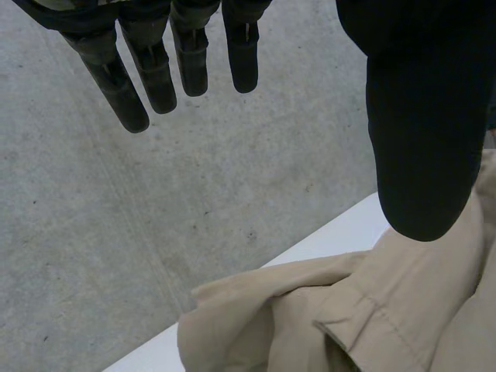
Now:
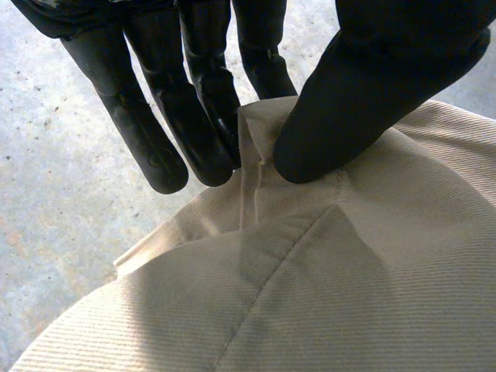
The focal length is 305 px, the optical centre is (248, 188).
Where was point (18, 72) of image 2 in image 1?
out of view
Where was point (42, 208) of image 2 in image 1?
out of view
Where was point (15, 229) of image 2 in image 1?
out of view
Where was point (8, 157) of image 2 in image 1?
out of view
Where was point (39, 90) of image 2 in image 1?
out of view
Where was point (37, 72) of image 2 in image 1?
out of view
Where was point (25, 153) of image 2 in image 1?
out of view
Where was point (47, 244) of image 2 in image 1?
out of view
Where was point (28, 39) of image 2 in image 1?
out of view
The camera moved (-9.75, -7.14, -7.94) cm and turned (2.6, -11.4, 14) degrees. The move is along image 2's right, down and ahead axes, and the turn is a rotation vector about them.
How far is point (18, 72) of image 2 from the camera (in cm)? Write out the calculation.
Match in image 1: out of view, so can't triangulate
Depth: about 68.0 cm
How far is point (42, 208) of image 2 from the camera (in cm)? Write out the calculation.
Match in image 1: out of view, so can't triangulate
Depth: about 62.4 cm
